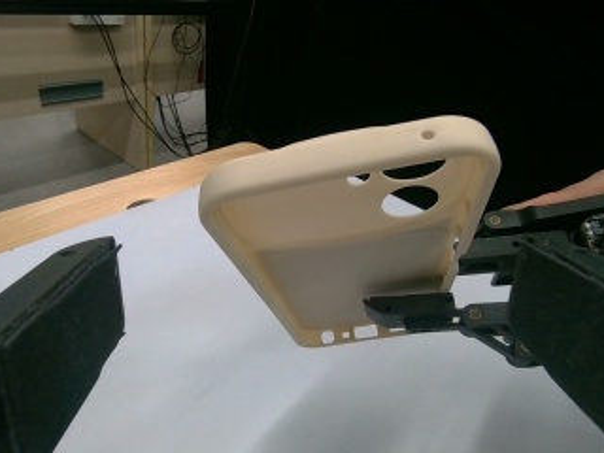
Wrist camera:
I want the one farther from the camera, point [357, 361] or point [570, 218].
That would be point [357, 361].
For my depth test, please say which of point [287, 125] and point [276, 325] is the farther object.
Looks like point [287, 125].
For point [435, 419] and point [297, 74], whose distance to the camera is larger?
Point [297, 74] is more distant.
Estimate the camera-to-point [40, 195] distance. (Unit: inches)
Approximately 56.4 inches.
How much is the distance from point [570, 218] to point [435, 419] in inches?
approx 6.4 inches
